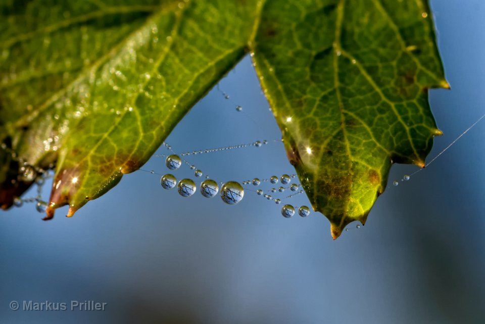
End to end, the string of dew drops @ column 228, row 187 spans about 0.025 m.
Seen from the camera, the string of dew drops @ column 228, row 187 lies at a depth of 0.083 m.
